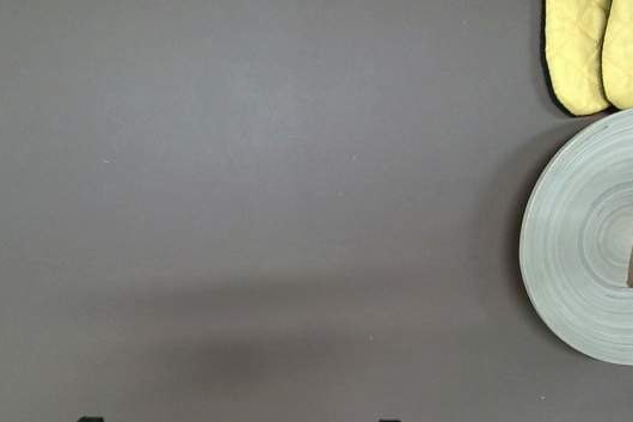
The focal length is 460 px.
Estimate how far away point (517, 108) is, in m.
0.53
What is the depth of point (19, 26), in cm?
49.5
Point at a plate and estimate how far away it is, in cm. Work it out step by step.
Location: (577, 230)
Edge pixels: (585, 129), (585, 353)
Apparent size = 353 − 129 = 224 px
Actual size ≈ 26.1 cm
Distance = focal length × actual size ÷ apparent size = 460 × 26.1 ÷ 224 = 53.6 cm
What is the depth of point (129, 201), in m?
0.53
